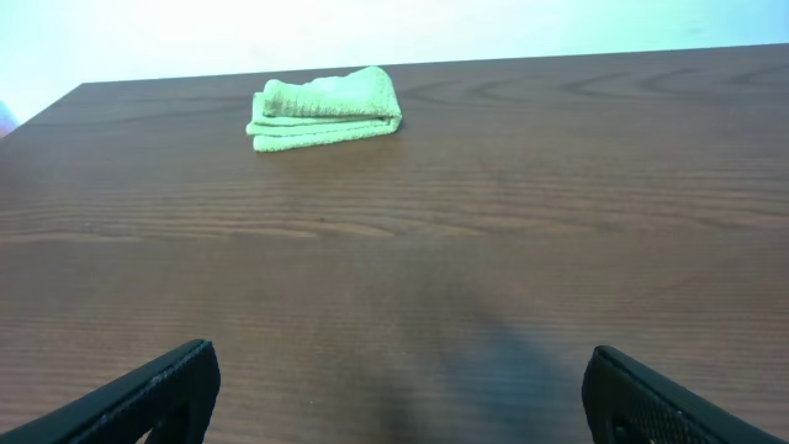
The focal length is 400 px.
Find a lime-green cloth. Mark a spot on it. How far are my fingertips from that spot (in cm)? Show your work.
Where the fingertips would meet: pixel (393, 364), depth ~ 9.5 cm
Lime-green cloth: pixel (333, 110), depth ~ 41.8 cm
Forward = object depth - fingertip depth = 41.8 - 9.5 = 32.3 cm
Right of the fingertips ~ -6.6 cm
Down from the fingertips ~ -15.1 cm
Total distance = sqrt(forward**2 + right**2 + down**2) = sqrt(32.3**2 + (-6.6)**2 + (-15.1)**2) = 36.3 cm
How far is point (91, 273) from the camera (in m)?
0.317
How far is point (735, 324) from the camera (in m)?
0.245
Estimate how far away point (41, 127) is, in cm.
51.8
